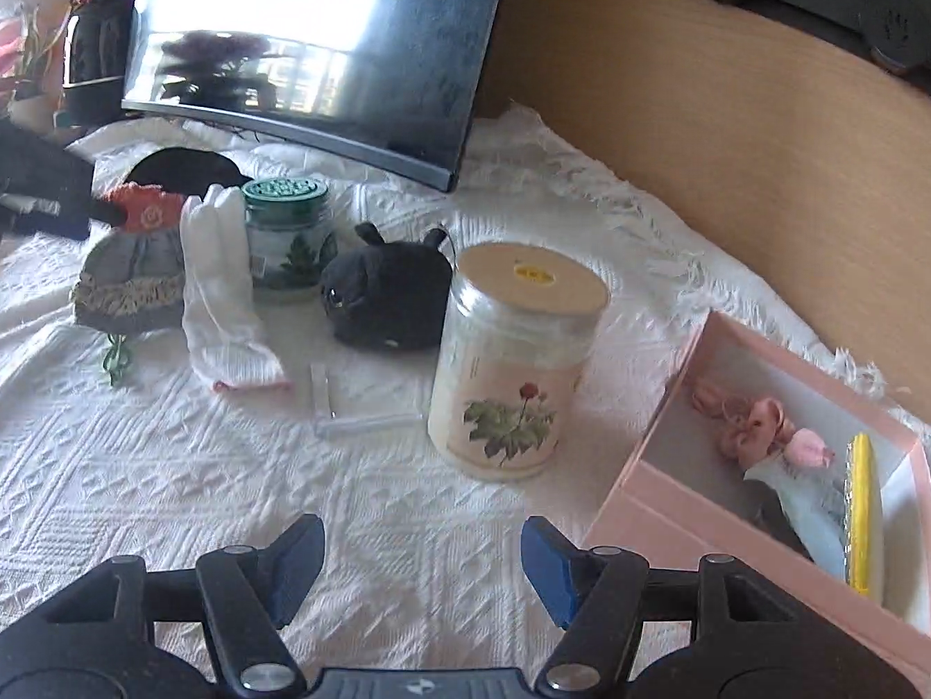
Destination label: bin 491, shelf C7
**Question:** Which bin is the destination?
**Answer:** The destination is bin 491.

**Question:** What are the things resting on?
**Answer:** A white textured cloth

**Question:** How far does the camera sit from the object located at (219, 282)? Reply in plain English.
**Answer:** Looking through the camera, the object located at (219, 282) is about 315 millimetres away.

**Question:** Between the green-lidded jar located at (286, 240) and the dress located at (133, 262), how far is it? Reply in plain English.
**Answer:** The dress located at (133, 262) and the green-lidded jar located at (286, 240) sit about 112 millimetres from each other.

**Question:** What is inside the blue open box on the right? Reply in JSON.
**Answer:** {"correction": "the open box is pink, not blue", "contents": "pink items and a yellow-edged object"}

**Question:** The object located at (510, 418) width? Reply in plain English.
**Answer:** To fit around the object located at (510, 418), the fingers should spread 54 millimetres.

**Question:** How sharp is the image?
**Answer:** The image is somewhat soft and hazy, with bright glare on the screen.

